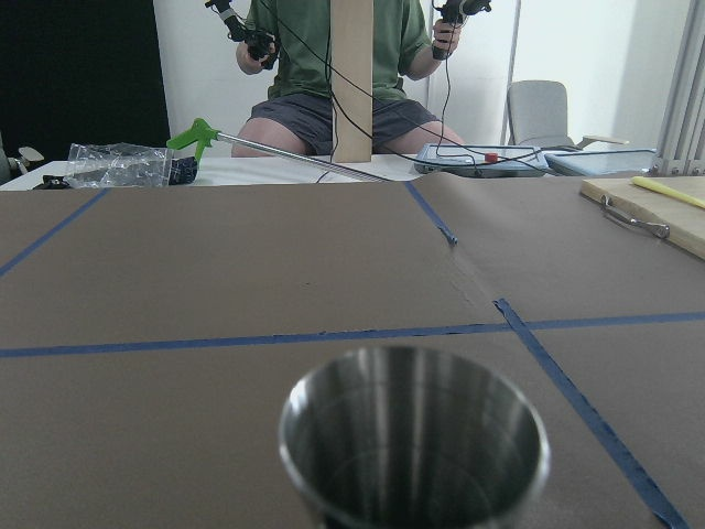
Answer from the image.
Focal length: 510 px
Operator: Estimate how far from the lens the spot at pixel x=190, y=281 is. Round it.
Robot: 0.42 m
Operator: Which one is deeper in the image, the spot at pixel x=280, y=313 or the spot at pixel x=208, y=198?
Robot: The spot at pixel x=208, y=198
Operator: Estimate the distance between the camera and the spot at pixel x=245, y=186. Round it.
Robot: 0.69 m
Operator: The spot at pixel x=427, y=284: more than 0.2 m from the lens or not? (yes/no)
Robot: Yes
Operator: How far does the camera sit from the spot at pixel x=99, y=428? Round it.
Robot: 0.26 m
